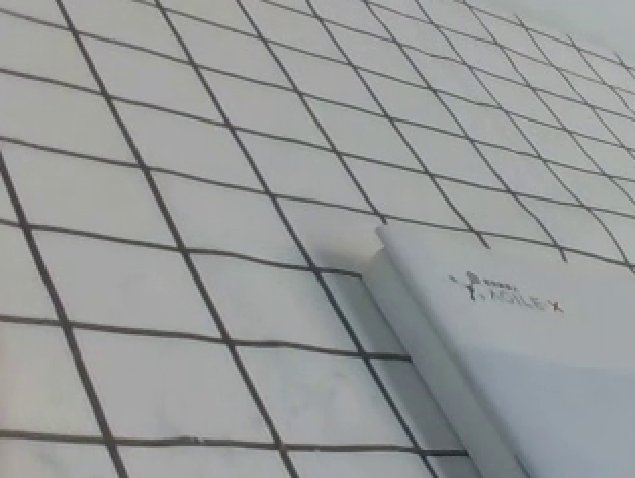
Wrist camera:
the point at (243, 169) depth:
41.9cm
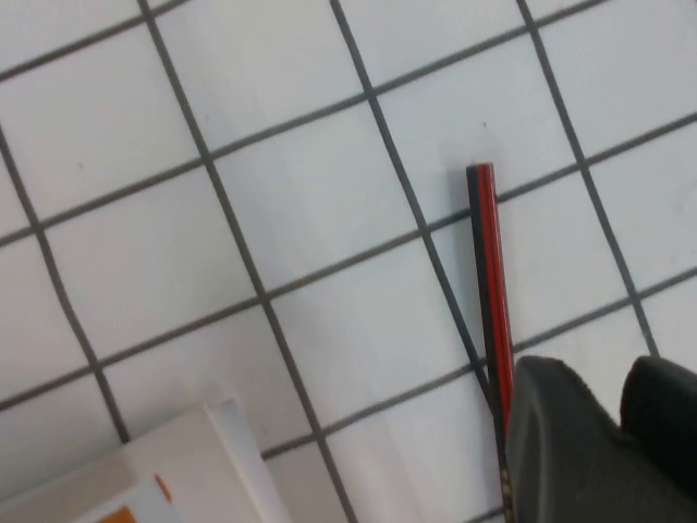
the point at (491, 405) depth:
18.0cm
